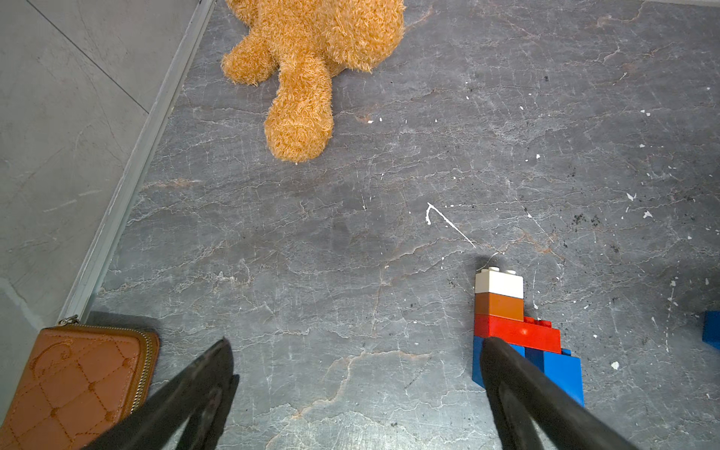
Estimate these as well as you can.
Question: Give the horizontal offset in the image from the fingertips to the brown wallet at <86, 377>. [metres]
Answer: Left 0.235 m

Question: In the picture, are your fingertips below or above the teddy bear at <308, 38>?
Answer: Below

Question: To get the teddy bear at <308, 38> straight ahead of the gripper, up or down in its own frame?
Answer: Up

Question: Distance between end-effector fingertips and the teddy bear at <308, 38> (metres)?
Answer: 0.306 m

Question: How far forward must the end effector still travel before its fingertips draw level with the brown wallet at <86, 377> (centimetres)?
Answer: 7.2 cm

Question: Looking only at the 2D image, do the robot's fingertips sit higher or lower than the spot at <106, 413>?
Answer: Higher

